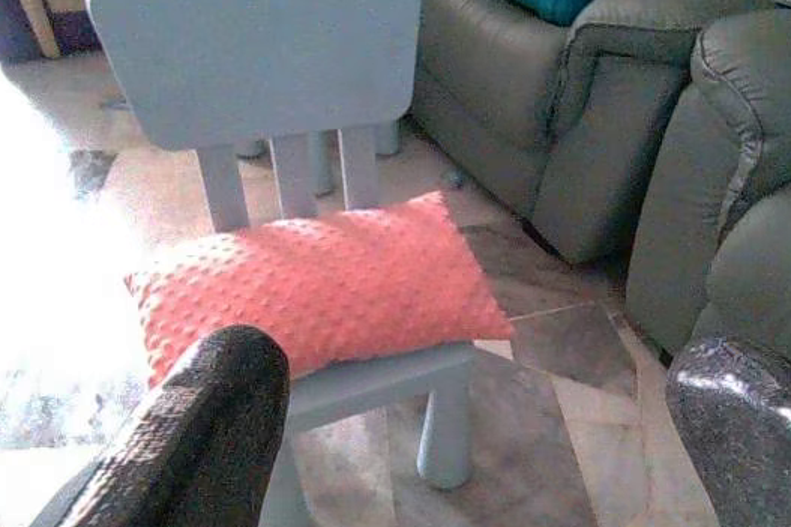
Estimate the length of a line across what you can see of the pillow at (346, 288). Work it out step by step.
Real span ≈ 40.8 cm
Edge pixels: (141, 327), (479, 264)
Apparent span = √((479 - 141)² + (327 - 264)²) = 344 px
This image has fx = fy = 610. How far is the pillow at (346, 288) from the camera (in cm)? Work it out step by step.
Distance from the camera = focal length · real span / apparent span = 610 · 40.8 / 344 = 72.3 cm
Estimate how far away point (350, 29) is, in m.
0.744
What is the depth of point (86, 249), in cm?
129.4
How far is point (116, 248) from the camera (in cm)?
130.5
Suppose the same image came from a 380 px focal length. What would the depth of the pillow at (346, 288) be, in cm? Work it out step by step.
Distance from the camera = focal length · real span / apparent span = 380 · 40.8 / 344 = 45.1 cm
